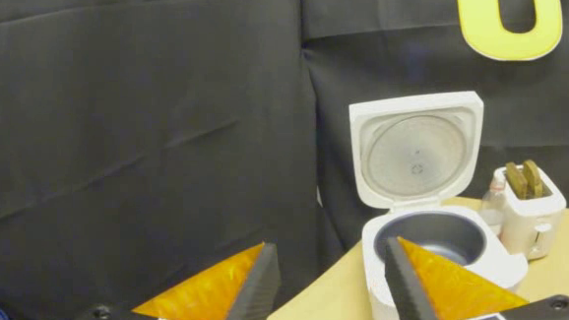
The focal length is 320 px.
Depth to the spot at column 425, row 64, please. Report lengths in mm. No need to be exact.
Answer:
Roughly 856 millimeters
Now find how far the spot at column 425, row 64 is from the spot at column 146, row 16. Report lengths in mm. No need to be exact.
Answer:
Roughly 826 millimeters
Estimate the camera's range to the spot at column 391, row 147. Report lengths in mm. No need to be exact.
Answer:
Roughly 583 millimeters
